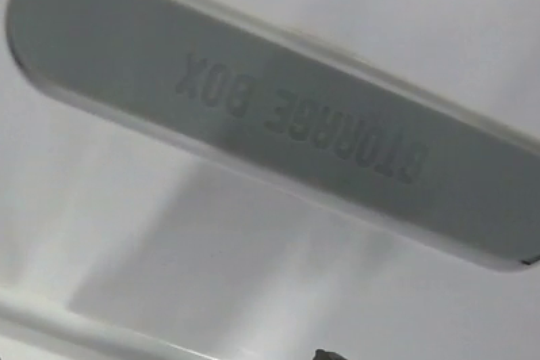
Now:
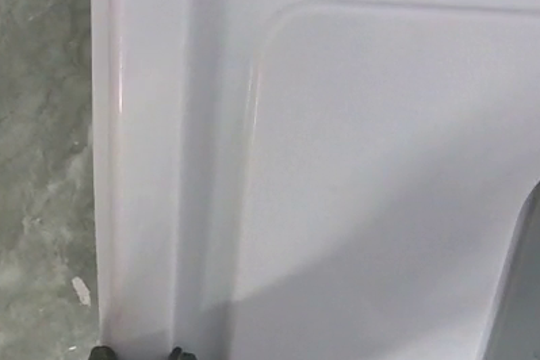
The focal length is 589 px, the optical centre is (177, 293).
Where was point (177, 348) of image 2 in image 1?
moved
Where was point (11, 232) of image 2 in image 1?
out of view
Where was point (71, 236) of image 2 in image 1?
out of view
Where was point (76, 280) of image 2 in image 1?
out of view
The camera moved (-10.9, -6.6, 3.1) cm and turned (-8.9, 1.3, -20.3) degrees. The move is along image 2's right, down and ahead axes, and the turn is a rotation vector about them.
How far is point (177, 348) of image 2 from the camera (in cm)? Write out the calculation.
In image 1: it moved, so can't triangulate
Depth ≈ 14.6 cm
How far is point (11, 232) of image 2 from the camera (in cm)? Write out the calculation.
In image 1: out of view, so can't triangulate
Depth ≈ 15.1 cm
